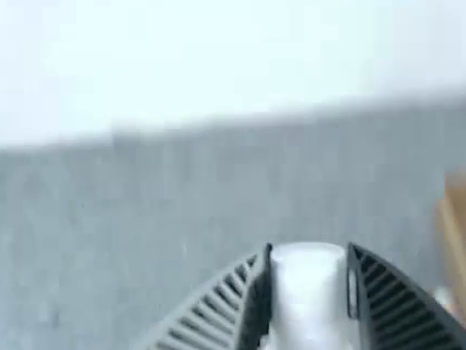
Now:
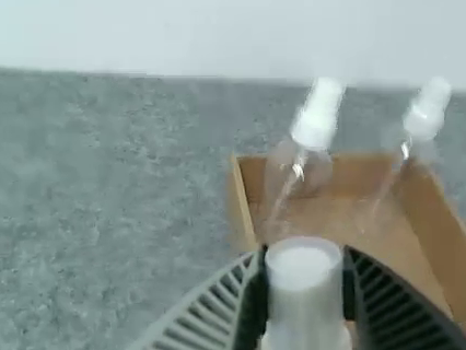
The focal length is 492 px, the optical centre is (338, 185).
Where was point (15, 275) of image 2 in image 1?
hidden
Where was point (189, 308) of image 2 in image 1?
on the gripper
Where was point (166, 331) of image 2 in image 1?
on the gripper
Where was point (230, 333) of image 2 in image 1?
on the gripper
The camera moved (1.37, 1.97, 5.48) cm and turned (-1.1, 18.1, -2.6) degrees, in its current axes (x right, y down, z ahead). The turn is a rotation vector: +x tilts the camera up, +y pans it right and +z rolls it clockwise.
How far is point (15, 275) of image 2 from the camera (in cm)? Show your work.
In image 1: hidden, so can't triangulate
Depth ≈ 35.4 cm
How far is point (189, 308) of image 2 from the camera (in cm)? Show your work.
In image 1: it moves with the camera, so can't triangulate
Depth ≈ 10.4 cm
